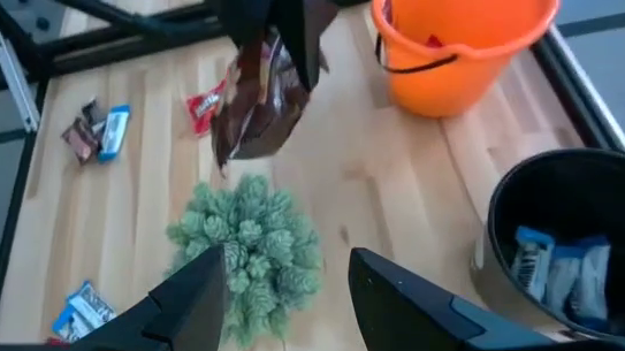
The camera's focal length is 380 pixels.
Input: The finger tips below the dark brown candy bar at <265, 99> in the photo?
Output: yes
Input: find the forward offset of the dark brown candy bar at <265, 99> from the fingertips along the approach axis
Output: 1.4 cm
